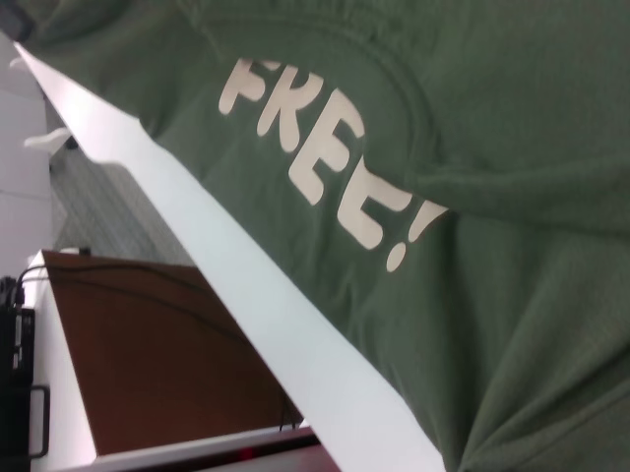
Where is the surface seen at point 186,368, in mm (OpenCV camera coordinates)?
(-148, 145, 661)

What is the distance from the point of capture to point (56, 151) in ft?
6.525

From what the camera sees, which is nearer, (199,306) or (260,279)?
(260,279)

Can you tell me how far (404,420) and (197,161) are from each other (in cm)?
18.9

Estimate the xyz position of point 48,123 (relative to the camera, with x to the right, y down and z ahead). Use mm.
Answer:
(-928, -390, 2055)

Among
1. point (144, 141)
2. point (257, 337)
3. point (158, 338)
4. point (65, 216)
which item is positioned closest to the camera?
point (257, 337)

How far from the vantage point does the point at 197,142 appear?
347 millimetres

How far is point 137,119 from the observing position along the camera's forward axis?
41.3cm

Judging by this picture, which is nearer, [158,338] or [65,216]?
[158,338]

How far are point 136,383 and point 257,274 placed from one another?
345mm

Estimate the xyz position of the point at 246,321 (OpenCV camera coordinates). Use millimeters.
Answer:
(-39, 44, 313)

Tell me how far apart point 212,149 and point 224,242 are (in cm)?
5.3

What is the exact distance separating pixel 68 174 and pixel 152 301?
4.450 ft

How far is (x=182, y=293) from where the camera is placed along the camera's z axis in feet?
2.583

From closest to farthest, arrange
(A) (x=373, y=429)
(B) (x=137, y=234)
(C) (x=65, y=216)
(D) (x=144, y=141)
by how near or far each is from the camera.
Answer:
(A) (x=373, y=429), (D) (x=144, y=141), (B) (x=137, y=234), (C) (x=65, y=216)

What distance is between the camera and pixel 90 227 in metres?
1.791

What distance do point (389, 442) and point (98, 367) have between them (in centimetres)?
41.9

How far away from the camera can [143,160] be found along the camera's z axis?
1.306 feet

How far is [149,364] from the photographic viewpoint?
2.068ft

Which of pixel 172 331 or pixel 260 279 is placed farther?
pixel 172 331

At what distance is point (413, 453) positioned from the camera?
0.240 m

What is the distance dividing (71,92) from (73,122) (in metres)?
0.029

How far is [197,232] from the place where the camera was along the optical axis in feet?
1.144
